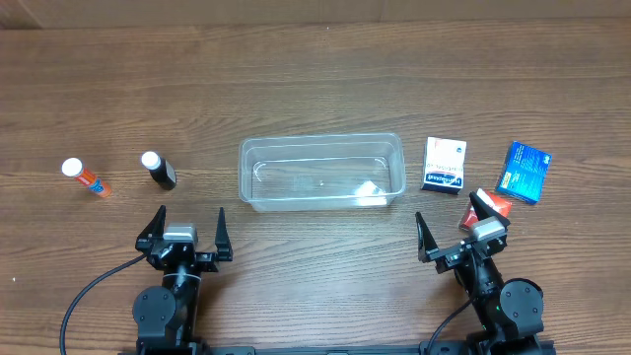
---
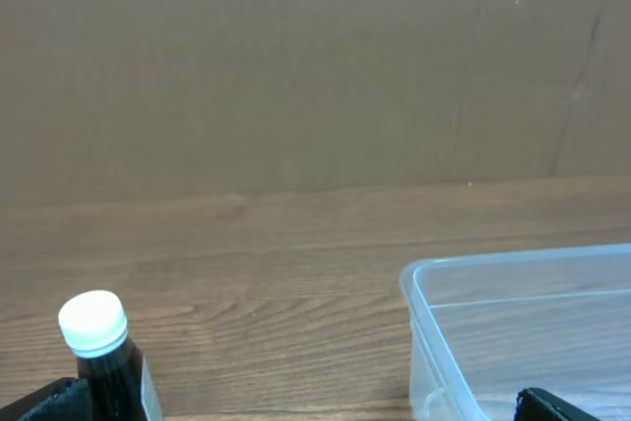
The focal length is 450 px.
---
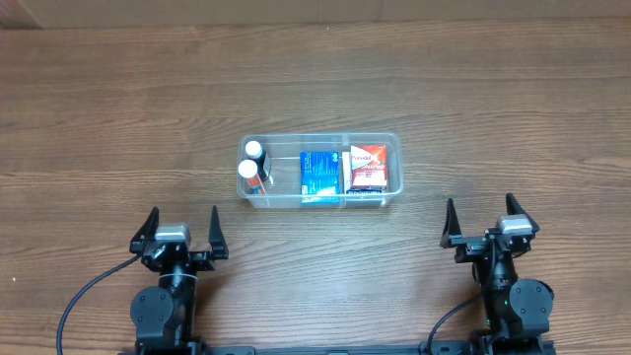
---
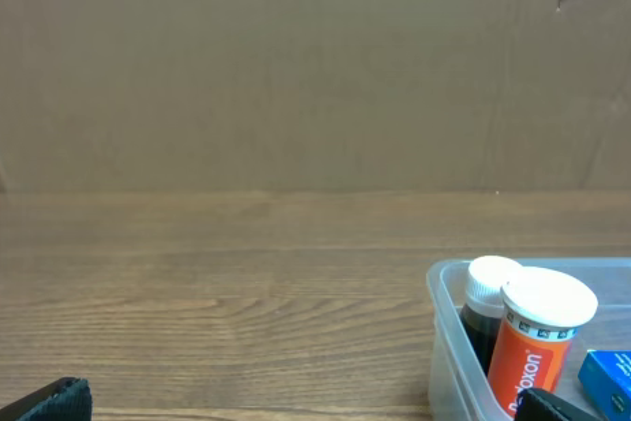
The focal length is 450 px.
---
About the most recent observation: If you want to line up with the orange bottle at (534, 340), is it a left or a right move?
Right
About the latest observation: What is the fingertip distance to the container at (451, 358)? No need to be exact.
Approx. 14 centimeters
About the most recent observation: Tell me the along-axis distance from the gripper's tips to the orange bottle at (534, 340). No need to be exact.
Approx. 7 centimeters
